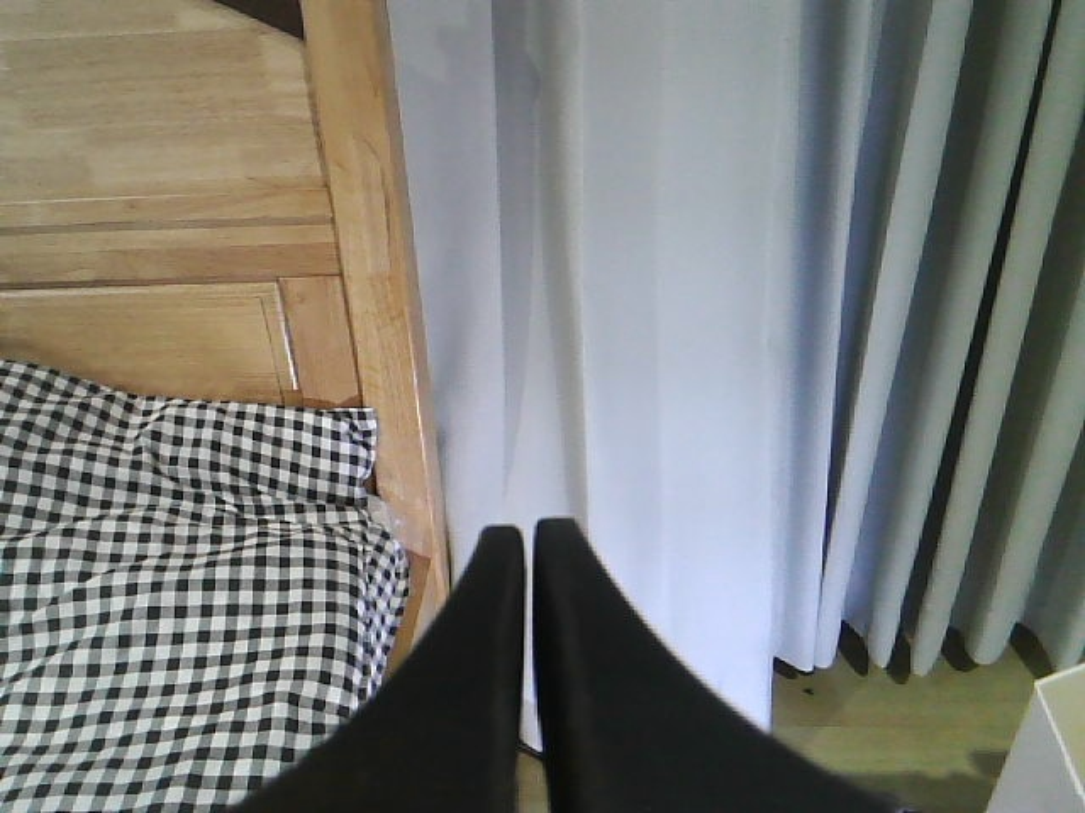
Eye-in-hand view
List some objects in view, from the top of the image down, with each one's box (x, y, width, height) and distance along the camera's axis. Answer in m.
1. wooden bed frame: [0, 0, 449, 659]; 0.800 m
2. white curtain: [390, 0, 695, 723]; 0.911 m
3. checkered bed sheet: [0, 362, 407, 449]; 0.708 m

